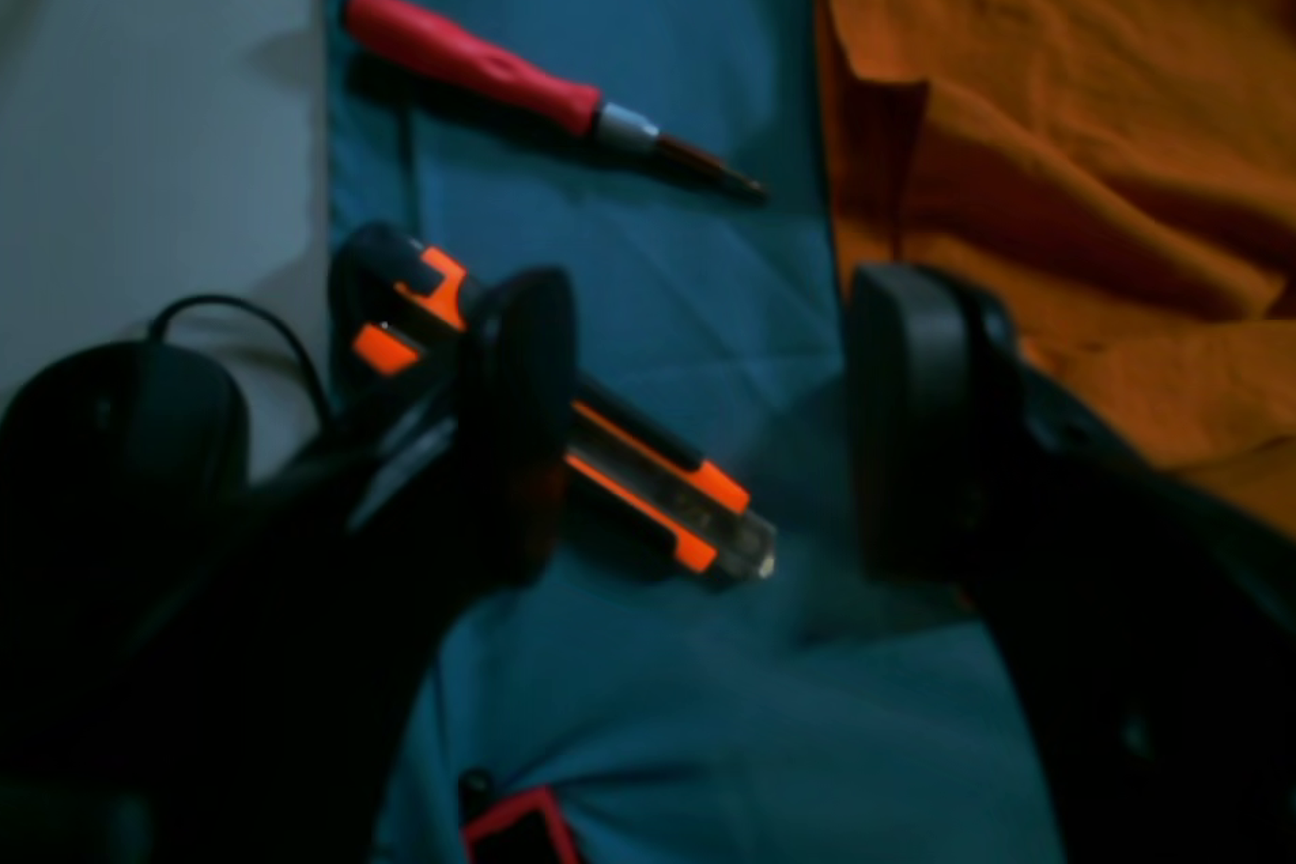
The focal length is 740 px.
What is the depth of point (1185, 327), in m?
0.257
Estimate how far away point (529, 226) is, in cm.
24.1
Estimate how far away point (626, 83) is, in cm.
24.9
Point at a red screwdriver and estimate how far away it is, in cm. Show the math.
Pixel: (396, 29)
Edges: (345, 7), (766, 195)
Apparent size = sqrt((766 - 345)^2 + (195 - 7)^2) = 461 px
Real size ≈ 14.2 cm
Depth = focal length * real size / apparent size = 740 * 14.2 / 461 = 22.8 cm
